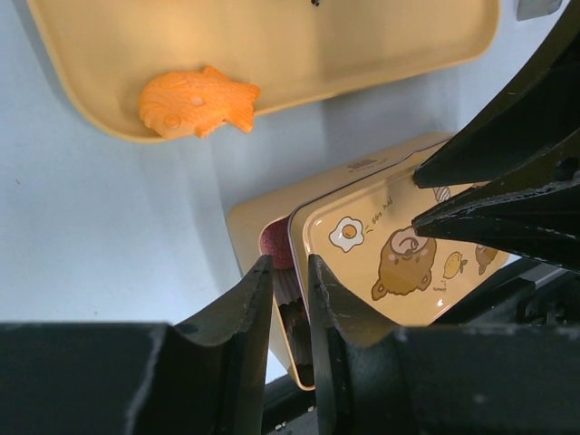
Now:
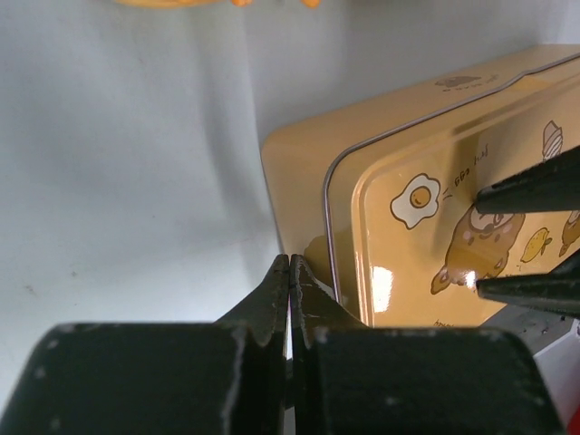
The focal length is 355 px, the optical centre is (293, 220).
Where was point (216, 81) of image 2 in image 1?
[192, 179]
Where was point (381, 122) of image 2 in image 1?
[296, 197]
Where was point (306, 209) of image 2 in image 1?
[253, 255]
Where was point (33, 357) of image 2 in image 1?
on the gripper
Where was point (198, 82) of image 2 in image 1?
[181, 181]
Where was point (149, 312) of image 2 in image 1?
hidden
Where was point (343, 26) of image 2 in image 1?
[274, 138]
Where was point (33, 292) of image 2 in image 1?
hidden
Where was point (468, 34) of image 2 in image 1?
[366, 131]
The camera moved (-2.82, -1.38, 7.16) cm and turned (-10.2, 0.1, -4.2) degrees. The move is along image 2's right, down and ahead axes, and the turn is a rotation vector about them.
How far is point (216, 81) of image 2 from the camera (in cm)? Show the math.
Same point in image 1: (192, 179)
Lens distortion: small
With the camera's turn undone = (192, 179) rotated by (10.2, -0.1, 4.2) degrees = (193, 105)
Shift in y = 105 − 81 = 24 px
Pixels from centre = 105 − 220 = -115 px
Depth = (focal length × move down − pixels from centre × move ahead) ÷ shift = (355 × (-1.38) − (-115) × 7.16) ÷ 24 = (-489.9 − (-823.4)) ÷ 24 = 333.5 ÷ 24 = 13.9 cm
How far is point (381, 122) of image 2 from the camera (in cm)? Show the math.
Same point in image 1: (296, 197)
Lens distortion: small
With the camera's turn undone = (296, 197) rotated by (10.2, -0.1, 4.2) degrees = (300, 132)
Shift in x = 300 − 381 = -81 px
Pixels from centre = 300 − 293 = 7 px
Depth = (focal length × move right − pixels from centre × move ahead) ÷ shift = (355 × (-2.82) − 7 × 7.16) ÷ (-81) = (-1001.1 − 50.12) ÷ (-81) = -1051.22 ÷ (-81) = 13.0 cm
